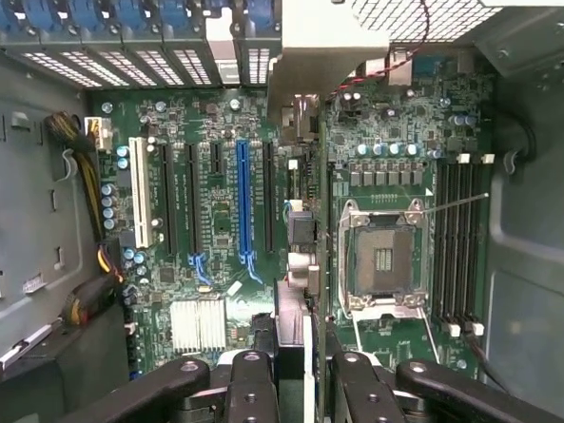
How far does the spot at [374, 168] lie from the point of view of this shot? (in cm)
Estimated at 30.9 cm.
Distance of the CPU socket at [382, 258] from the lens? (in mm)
Approximately 317 mm.
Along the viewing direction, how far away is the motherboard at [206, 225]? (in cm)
It's about 30.5 cm away.
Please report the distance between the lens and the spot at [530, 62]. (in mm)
Roughly 231 mm from the viewpoint.
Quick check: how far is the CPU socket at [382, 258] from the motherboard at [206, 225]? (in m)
Close to 0.149 m.
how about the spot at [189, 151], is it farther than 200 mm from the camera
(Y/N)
Y
